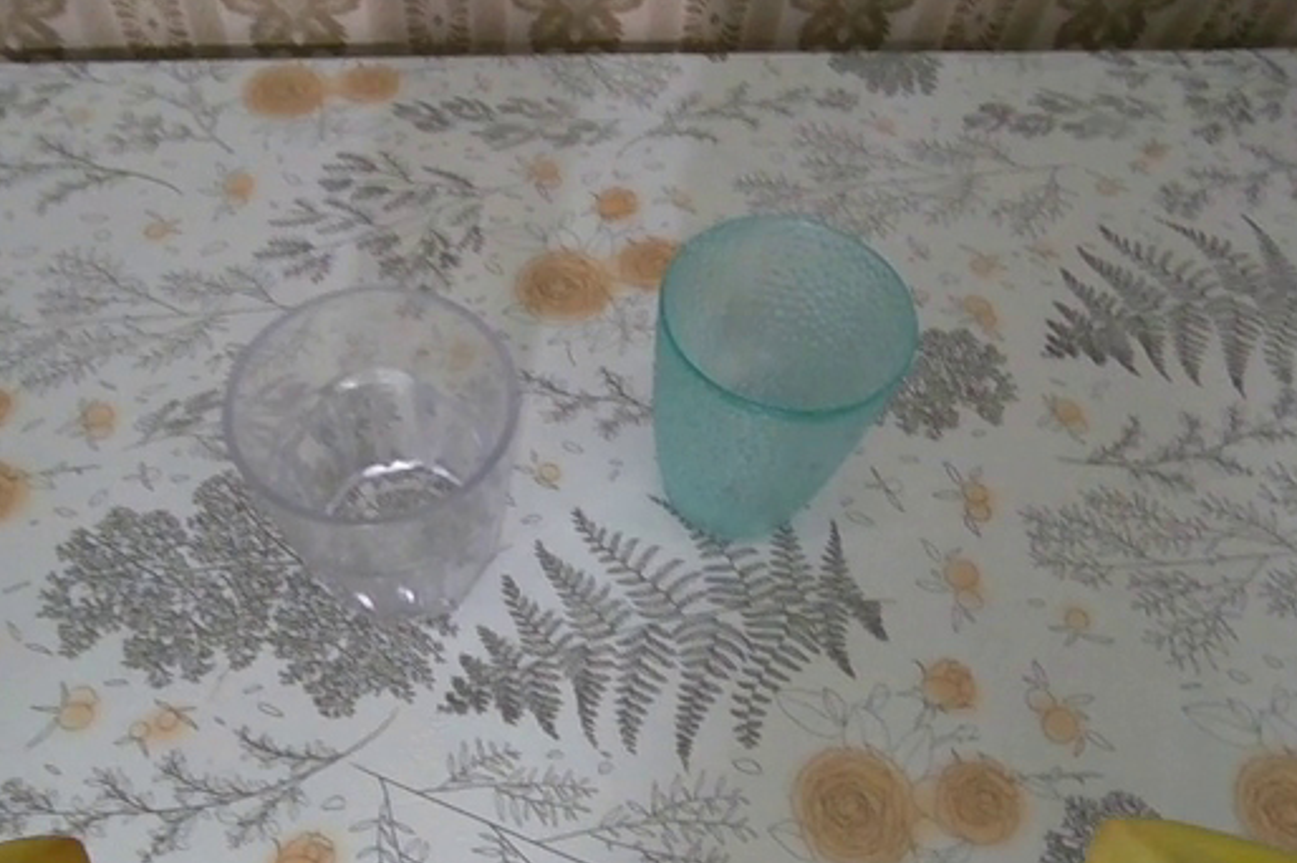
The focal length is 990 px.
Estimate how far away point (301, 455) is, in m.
0.33
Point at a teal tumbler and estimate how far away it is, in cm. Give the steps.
Location: (788, 329)
Endpoints: (668, 499), (845, 234)
Span in pixels = √((845 - 668)² + (499 - 234)²) = 319 px
Real span ≈ 10.6 cm
Depth = focal length × real span / span in pixels = 990 × 10.6 / 319 = 32.9 cm
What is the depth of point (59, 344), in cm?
39.6
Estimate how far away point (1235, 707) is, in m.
0.34
